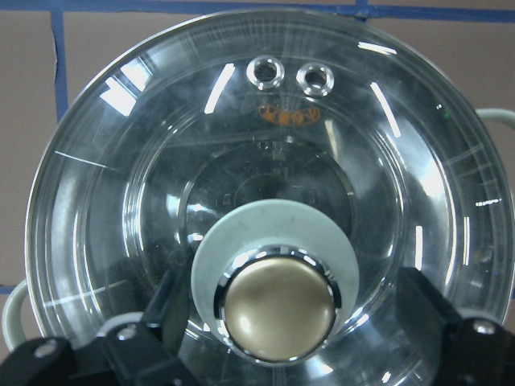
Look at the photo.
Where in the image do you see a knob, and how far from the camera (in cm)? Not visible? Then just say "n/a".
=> 278,309, 13 centimetres
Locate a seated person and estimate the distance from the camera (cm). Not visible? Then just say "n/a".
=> n/a
